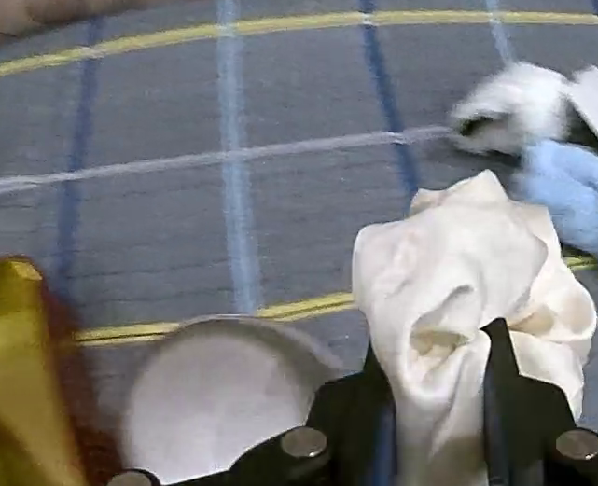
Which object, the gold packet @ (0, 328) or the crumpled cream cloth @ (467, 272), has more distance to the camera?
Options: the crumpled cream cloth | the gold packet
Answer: the gold packet
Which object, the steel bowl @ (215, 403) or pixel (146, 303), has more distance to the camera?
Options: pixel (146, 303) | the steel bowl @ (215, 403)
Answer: pixel (146, 303)
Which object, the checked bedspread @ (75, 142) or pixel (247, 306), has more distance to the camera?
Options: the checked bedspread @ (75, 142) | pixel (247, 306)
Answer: the checked bedspread @ (75, 142)
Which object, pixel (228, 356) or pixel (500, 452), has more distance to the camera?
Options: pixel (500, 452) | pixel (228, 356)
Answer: pixel (228, 356)
